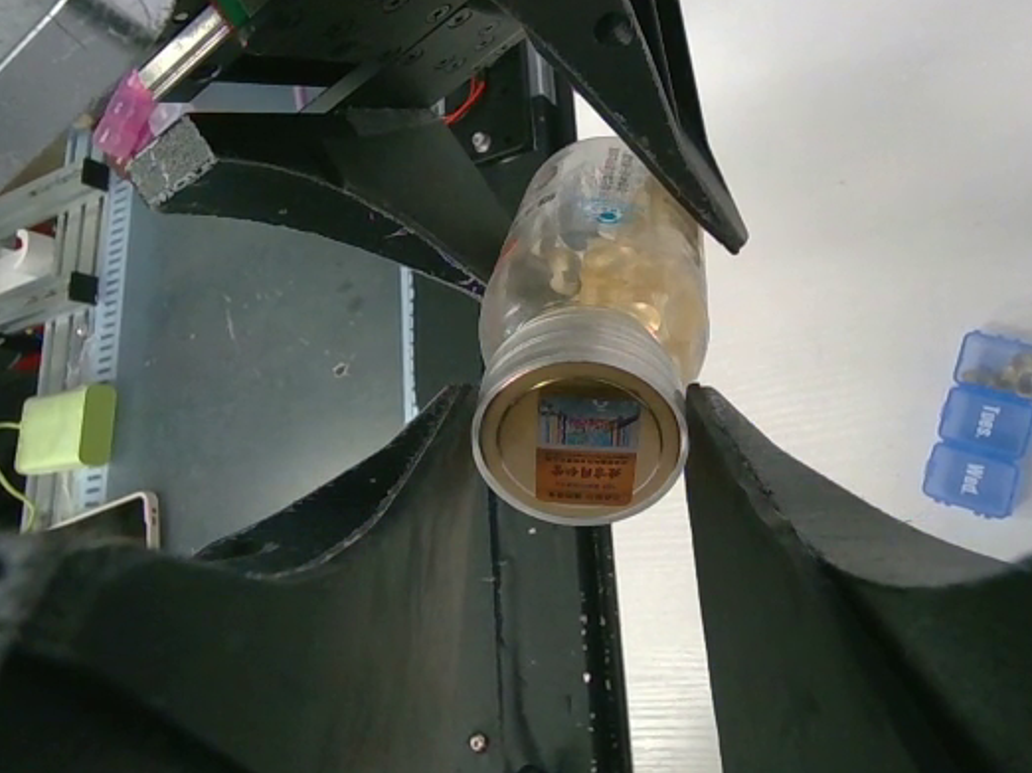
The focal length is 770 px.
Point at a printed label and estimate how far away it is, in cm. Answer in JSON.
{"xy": [588, 433], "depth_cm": 13.5}
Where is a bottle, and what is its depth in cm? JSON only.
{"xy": [596, 301], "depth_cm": 14.9}
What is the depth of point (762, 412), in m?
0.434
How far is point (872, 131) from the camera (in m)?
0.444
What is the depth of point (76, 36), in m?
0.076
